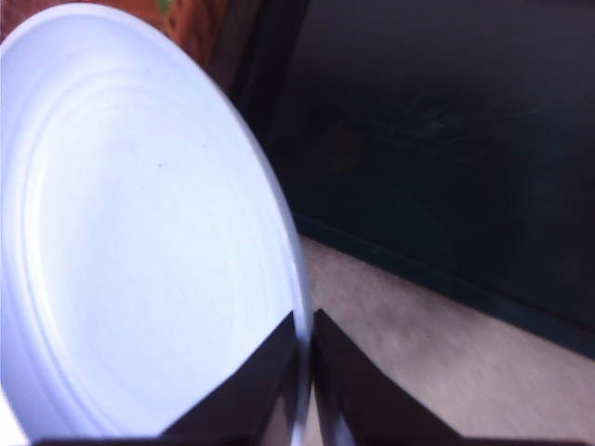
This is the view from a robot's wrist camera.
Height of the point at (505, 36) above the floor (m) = 0.000
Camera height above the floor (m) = 0.222
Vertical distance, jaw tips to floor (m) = 0.110
